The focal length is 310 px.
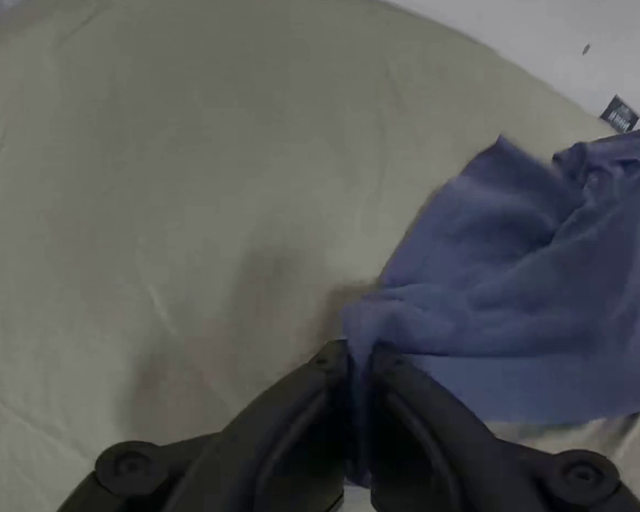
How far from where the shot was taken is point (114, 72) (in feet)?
0.736

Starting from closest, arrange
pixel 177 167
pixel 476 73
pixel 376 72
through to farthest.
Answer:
pixel 177 167 < pixel 376 72 < pixel 476 73

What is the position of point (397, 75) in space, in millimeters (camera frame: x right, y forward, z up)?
(95, 341, 229)

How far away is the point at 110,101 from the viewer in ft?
0.672

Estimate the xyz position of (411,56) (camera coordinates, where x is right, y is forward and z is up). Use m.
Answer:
(0.139, 0.406, 0.315)

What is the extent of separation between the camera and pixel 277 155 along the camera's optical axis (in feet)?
0.702

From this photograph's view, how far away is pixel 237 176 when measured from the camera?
0.645ft

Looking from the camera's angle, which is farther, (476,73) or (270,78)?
(476,73)

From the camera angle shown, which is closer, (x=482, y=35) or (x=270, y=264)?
(x=270, y=264)

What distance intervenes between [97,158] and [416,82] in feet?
1.202

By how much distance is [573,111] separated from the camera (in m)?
0.621

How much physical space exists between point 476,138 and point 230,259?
29.6 centimetres

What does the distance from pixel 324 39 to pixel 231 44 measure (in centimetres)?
14.0

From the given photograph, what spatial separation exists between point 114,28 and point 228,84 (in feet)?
0.737

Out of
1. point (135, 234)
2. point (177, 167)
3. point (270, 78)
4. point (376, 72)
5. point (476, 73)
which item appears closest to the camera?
point (135, 234)

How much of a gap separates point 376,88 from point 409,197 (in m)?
0.165

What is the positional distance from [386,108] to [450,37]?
593 millimetres

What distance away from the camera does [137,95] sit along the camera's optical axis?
214 mm

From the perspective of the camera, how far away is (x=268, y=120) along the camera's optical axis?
0.759ft

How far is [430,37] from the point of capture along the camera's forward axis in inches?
21.39

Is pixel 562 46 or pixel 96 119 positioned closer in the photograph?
pixel 96 119

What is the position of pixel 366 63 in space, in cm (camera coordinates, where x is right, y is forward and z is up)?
(5.4, 33.9, 24.2)

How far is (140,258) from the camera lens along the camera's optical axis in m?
0.156
